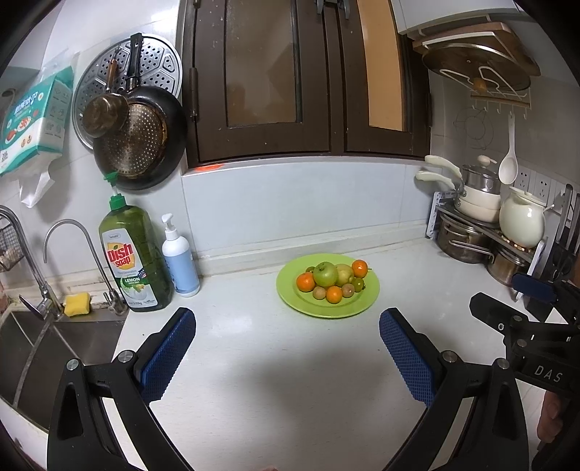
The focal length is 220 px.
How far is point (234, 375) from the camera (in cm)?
29.3
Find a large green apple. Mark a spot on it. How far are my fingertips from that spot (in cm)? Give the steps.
Where the fingertips would meet: at (287, 304), depth ~ 13.1 cm
Large green apple: at (325, 272), depth ~ 42.6 cm
Ahead = object depth - fingertip depth = 42.6 - 13.1 = 29.5 cm
Right of the fingertips ~ 7.3 cm
Down from the fingertips ~ 1.5 cm
Distance = sqrt(ahead**2 + right**2 + down**2) = sqrt(29.5**2 + 7.3**2 + 1.5**2) = 30.4 cm
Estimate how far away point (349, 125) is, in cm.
52.9
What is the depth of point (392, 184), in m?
0.571
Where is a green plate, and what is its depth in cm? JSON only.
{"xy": [305, 303], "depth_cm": 42.0}
